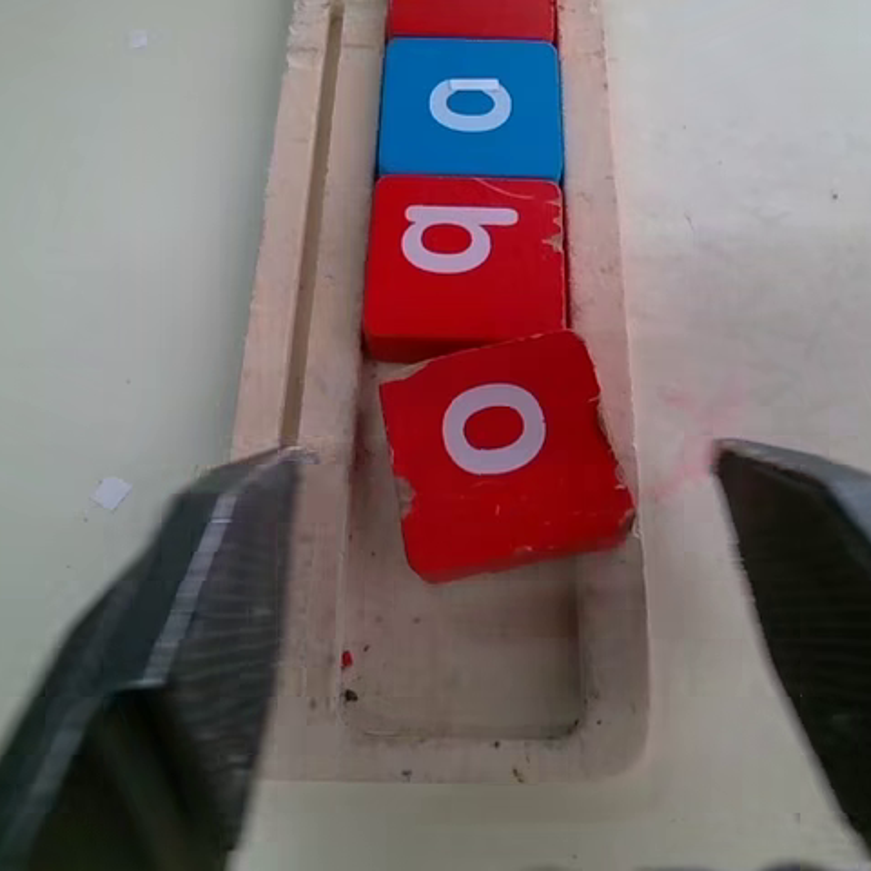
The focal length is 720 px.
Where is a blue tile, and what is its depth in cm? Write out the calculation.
Position in the image: (470, 107)
Opposite edges: (381, 104), (558, 111)
Apparent span = √((558 − 381)² + (111 − 104)²) = 177 px
True span ≈ 3.1 cm
Depth = focal length × true span ÷ apparent span = 720 × 3.1 ÷ 177 = 12.6 cm
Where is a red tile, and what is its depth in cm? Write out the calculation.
Position in the image: (501, 454)
Opposite edges: (482, 350), (526, 561)
Apparent span = √((526 − 482)² + (561 − 350)²) = 216 px
True span ≈ 3.1 cm
Depth = focal length × true span ÷ apparent span = 720 × 3.1 ÷ 216 = 10.3 cm
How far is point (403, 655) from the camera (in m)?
0.101
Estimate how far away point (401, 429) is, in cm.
10.2
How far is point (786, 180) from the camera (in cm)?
13.2
